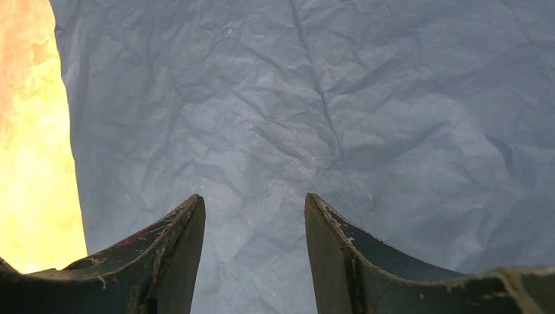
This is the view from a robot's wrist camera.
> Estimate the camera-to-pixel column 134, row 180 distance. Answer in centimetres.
Approximately 30.8 cm
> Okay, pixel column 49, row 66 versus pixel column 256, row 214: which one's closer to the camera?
Pixel column 256, row 214
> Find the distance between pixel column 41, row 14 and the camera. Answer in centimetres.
Approximately 37.5 cm
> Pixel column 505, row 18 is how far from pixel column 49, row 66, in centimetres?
Approximately 43.2 cm
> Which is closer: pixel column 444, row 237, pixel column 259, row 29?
Pixel column 444, row 237
